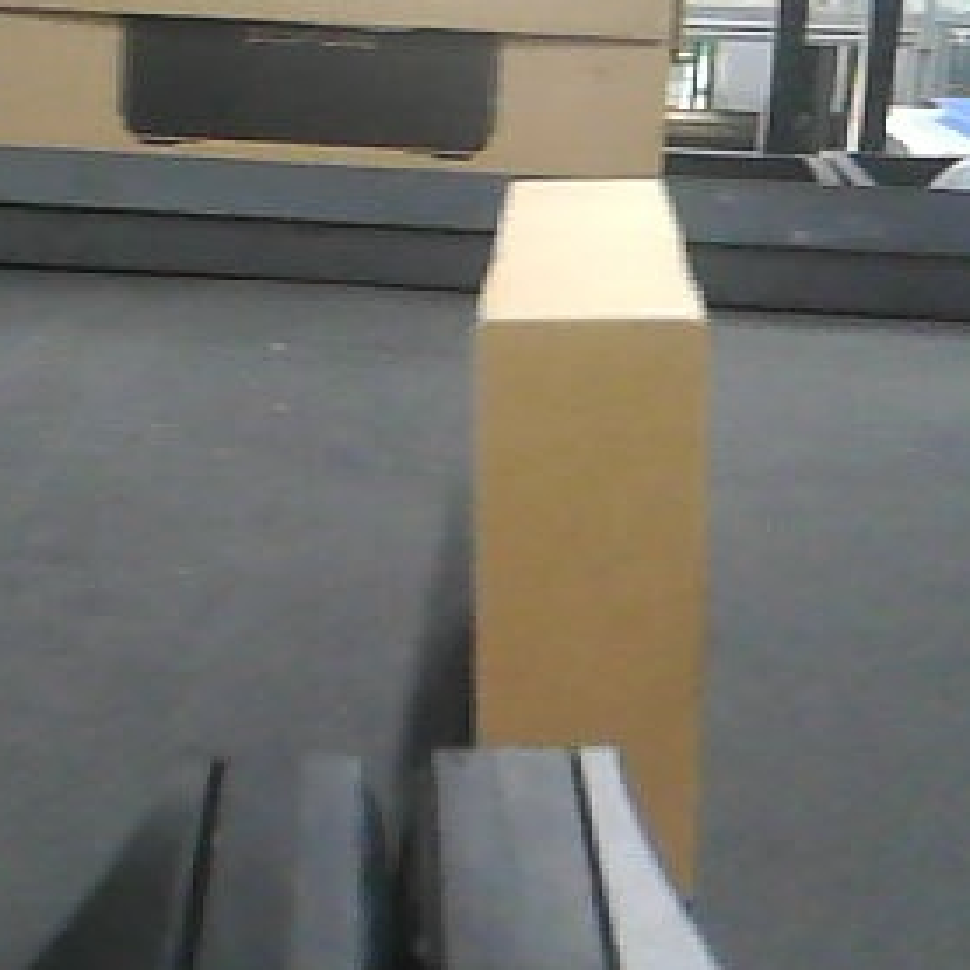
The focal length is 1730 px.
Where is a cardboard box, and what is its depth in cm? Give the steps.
Pixel: (593, 358)
Opposite edges: (477, 534), (705, 534)
Apparent span = 705 - 477 = 228 px
Physical span ~ 5.1 cm
Depth = focal length * physical span / apparent span = 1730 * 5.1 / 228 = 38.7 cm
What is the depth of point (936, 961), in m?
0.422
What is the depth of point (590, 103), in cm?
109.7
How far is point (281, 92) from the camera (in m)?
1.110
